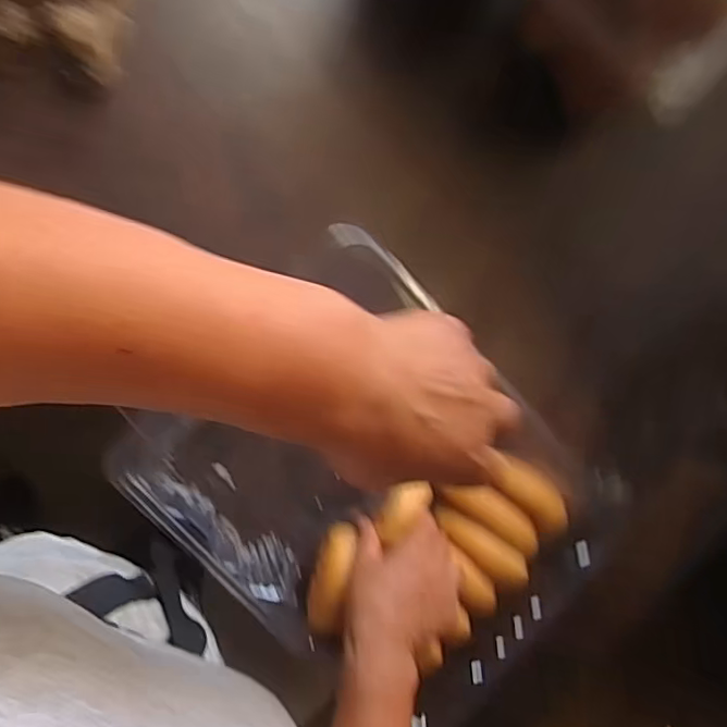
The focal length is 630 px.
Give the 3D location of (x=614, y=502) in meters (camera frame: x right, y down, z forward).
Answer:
(0.281, 0.166, 0.754)

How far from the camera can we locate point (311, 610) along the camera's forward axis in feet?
1.914

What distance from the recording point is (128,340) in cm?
19.0

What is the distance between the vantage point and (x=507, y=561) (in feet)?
1.994

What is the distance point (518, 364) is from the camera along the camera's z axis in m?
0.744

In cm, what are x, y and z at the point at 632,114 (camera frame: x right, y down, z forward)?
(27.8, -25.6, 75.9)

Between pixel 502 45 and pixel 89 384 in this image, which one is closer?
pixel 89 384

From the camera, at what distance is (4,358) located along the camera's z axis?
6.75 inches

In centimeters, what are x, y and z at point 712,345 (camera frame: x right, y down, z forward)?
(40.7, -1.2, 82.5)

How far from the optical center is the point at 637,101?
2.456 ft

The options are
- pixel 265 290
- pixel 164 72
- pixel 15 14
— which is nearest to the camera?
pixel 265 290

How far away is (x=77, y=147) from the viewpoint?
60.3 cm

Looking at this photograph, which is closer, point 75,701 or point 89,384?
point 89,384

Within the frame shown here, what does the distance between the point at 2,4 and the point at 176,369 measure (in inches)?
23.16

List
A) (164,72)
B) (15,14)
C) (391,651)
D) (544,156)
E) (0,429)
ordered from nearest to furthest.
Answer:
(391,651) → (15,14) → (164,72) → (544,156) → (0,429)

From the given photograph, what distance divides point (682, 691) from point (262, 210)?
145.6cm

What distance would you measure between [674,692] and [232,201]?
1.496 metres

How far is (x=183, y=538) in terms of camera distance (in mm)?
507

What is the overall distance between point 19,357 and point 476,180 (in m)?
0.724

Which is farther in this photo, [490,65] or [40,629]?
[490,65]

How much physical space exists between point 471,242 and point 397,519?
1.257 ft

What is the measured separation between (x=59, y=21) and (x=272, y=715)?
2.095ft

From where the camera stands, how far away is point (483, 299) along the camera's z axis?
0.784 metres
